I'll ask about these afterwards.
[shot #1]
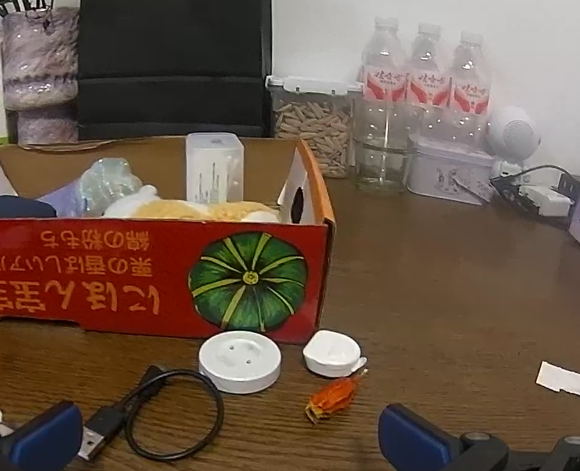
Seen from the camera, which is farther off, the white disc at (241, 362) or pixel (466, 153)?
Pixel (466, 153)
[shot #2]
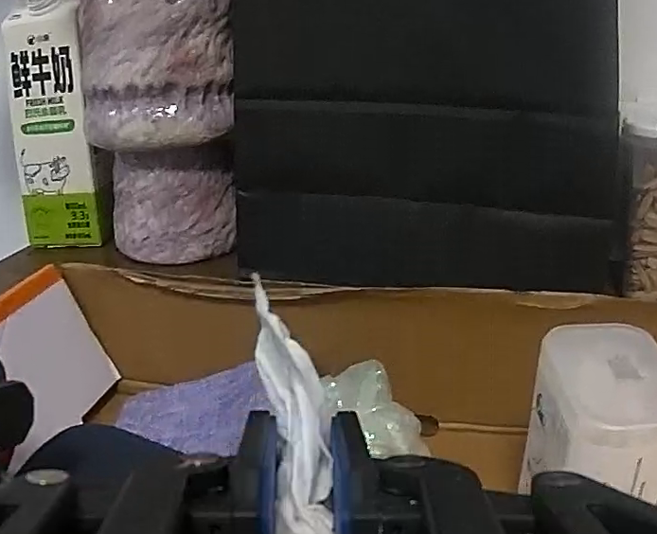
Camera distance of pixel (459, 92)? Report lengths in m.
0.421 m
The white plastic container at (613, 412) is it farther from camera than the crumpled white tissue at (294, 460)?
Yep
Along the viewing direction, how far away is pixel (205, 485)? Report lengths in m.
0.097 m
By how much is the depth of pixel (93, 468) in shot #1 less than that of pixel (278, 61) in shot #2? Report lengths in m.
0.301 m
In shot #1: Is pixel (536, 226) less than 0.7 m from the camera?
Yep
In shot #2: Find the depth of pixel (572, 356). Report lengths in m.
0.217 m
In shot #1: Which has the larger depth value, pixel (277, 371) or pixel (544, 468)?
Pixel (277, 371)
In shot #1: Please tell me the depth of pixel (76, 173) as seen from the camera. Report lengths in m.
0.429 m
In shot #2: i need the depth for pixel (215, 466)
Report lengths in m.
0.100 m
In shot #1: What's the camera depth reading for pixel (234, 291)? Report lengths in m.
0.228 m
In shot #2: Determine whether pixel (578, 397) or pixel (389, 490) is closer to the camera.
Pixel (389, 490)
